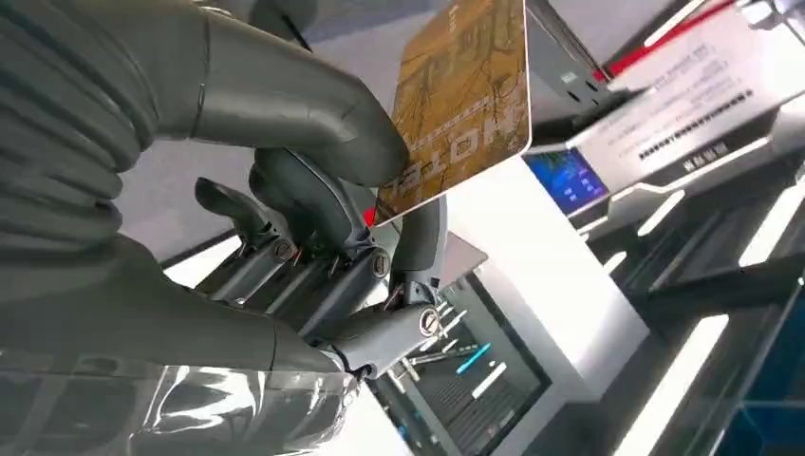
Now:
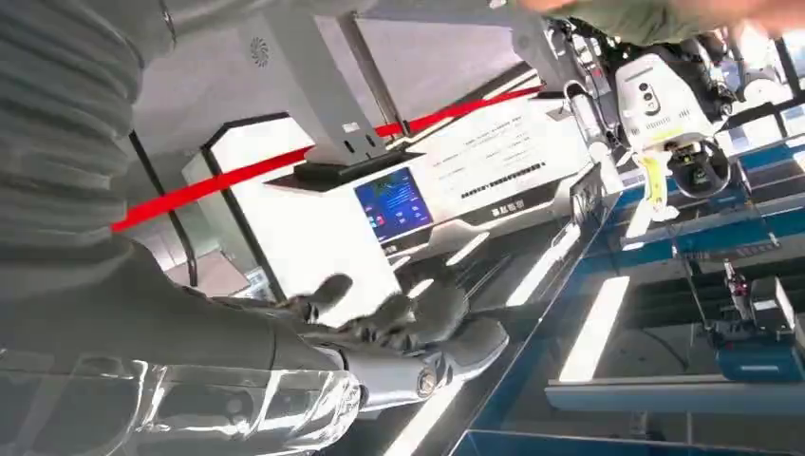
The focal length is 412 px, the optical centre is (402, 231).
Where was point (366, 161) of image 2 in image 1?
[595, 106]
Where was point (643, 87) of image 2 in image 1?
out of view
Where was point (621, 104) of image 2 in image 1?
out of view
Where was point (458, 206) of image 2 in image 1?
[637, 169]
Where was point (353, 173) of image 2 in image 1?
[585, 120]
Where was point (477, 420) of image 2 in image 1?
[740, 393]
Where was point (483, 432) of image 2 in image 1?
[754, 407]
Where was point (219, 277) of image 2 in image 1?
[455, 253]
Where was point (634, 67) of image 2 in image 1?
out of view
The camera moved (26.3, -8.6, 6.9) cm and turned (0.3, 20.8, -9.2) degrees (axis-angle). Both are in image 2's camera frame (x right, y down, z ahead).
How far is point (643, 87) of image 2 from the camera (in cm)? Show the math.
In image 1: out of view, so can't triangulate
Depth ≈ 151.2 cm
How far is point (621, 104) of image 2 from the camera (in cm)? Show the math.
In image 1: out of view, so can't triangulate
Depth ≈ 158.6 cm
